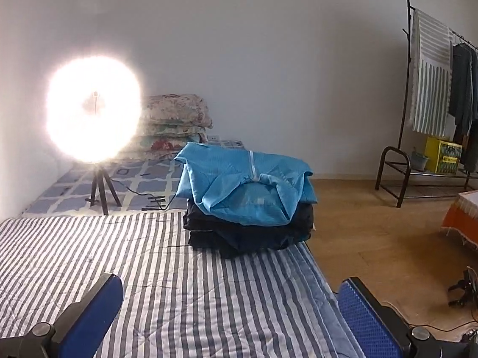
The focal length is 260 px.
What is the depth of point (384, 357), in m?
0.067
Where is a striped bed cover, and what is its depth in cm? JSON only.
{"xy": [210, 343], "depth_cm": 38.6}
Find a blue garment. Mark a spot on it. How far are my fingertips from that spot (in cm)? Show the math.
Where the fingertips would meet: pixel (233, 264), depth ~ 12.9 cm
Blue garment: pixel (248, 188), depth ~ 55.8 cm
Ahead = object depth - fingertip depth = 55.8 - 12.9 = 42.9 cm
Right of the fingertips ~ 3.6 cm
Down from the fingertips ~ -4.3 cm
Distance = sqrt(ahead**2 + right**2 + down**2) = sqrt(42.9**2 + 3.6**2 + (-4.3)**2) = 43.3 cm
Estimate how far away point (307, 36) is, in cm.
153.3
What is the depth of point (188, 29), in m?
1.457
